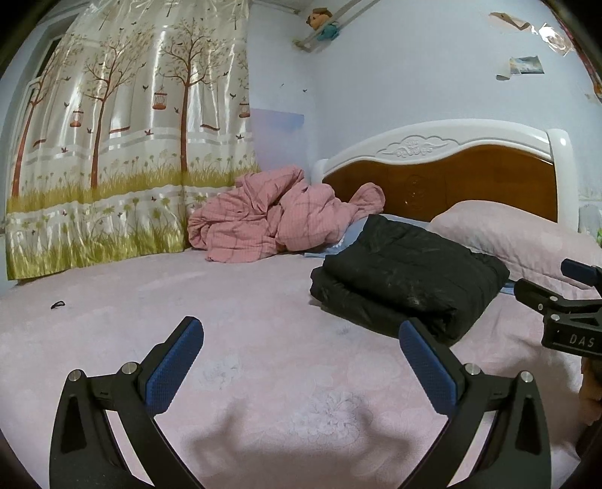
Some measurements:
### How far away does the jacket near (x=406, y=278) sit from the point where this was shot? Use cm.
About 30cm.

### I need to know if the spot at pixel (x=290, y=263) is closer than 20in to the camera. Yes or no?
No.

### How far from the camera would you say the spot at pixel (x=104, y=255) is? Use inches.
About 33in.

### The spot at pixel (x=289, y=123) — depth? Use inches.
About 54in.

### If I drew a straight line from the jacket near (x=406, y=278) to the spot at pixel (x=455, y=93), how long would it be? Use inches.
About 39in.

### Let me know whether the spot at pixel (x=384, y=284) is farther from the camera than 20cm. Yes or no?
Yes.

